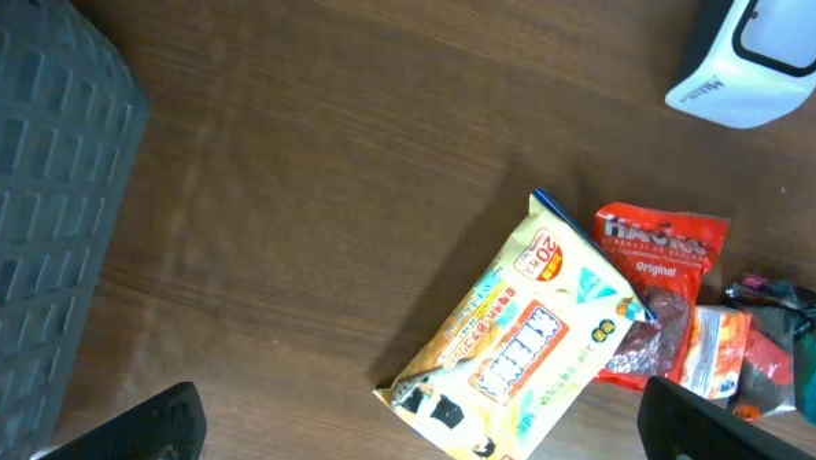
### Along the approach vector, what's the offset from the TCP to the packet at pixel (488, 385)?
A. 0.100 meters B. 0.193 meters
B.

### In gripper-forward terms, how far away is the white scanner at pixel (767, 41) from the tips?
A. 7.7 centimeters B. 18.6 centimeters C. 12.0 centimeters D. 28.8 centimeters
D.

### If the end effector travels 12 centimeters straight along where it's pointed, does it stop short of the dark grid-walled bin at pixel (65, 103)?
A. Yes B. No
A.

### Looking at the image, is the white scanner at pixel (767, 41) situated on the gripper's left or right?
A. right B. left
A.

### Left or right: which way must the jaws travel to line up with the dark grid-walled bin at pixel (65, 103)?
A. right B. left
B.

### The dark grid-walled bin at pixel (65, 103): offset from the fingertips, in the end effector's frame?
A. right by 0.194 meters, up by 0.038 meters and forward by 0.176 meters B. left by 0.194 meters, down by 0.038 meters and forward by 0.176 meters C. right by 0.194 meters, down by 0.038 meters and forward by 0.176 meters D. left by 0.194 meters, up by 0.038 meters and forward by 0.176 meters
D.

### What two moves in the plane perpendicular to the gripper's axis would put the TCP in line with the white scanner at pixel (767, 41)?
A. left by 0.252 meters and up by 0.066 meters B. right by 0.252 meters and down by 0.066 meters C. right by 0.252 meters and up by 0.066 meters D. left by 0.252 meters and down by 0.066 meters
C.

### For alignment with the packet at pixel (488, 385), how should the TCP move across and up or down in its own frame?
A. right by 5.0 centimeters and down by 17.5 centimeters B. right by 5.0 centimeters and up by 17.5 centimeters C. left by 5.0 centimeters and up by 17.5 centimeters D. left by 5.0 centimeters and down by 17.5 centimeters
A.

